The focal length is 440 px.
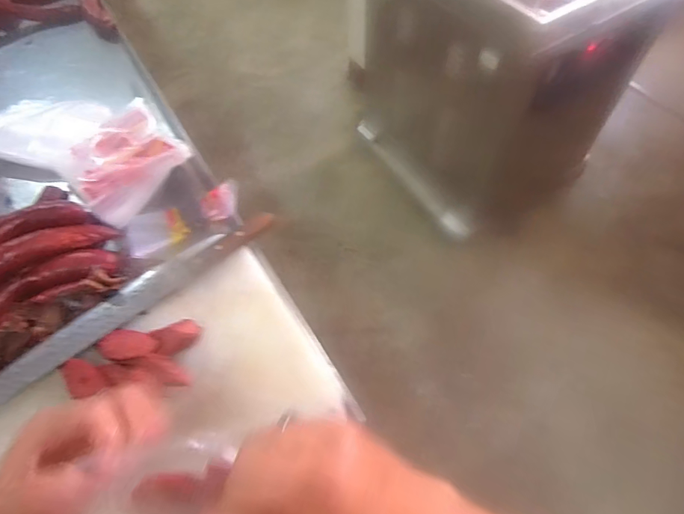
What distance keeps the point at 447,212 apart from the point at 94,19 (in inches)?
44.67

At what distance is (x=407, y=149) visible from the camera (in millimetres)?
1605

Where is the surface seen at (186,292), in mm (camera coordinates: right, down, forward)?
(-194, 42, 546)

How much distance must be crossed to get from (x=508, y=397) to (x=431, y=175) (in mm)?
742

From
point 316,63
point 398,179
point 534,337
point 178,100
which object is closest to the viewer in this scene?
point 534,337

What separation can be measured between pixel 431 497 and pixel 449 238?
1.312m

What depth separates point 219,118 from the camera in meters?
1.849

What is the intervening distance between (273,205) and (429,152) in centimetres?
58.5

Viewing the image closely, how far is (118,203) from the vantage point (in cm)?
61.9

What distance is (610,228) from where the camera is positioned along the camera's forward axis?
1372 millimetres

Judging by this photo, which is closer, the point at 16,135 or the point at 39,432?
the point at 39,432

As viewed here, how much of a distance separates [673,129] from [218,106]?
1778 millimetres

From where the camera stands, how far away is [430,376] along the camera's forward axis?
132.6cm

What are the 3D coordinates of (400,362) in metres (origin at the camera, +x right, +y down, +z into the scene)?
(0.173, 0.310, 1.356)

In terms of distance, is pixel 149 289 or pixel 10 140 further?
pixel 10 140

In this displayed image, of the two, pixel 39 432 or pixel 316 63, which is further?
pixel 316 63

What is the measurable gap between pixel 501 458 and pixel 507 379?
0.199 metres

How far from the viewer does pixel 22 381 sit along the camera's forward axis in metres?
0.483

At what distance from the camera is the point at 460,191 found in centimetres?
145.6

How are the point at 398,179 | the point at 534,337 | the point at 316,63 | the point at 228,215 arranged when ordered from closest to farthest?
1. the point at 228,215
2. the point at 534,337
3. the point at 398,179
4. the point at 316,63

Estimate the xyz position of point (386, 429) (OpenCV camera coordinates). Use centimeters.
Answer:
(11.8, 45.5, 122.0)

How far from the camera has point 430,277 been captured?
1462 mm

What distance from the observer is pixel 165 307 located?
1.753 feet
